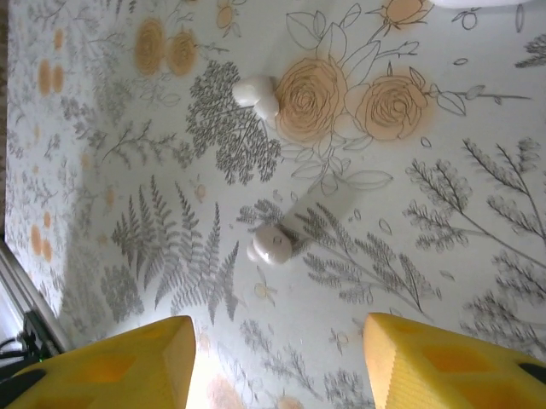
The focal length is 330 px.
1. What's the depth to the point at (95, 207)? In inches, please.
12.3 inches
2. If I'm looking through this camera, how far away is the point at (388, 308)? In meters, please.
0.140 meters
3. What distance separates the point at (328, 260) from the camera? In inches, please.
6.2 inches
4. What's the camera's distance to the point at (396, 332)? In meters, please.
0.077 meters
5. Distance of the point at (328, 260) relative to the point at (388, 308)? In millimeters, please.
34 millimeters
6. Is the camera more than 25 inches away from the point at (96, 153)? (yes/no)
no
